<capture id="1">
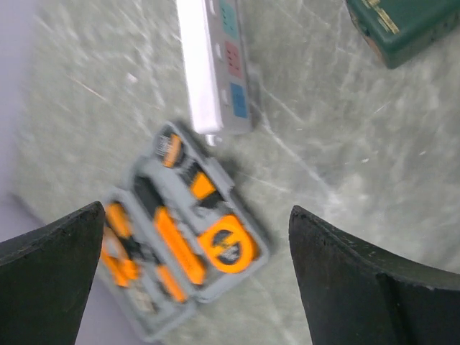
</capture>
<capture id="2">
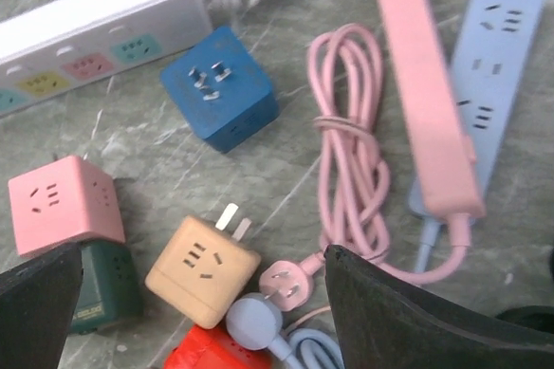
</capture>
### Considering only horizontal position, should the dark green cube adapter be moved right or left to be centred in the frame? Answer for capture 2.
right

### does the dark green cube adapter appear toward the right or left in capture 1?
right

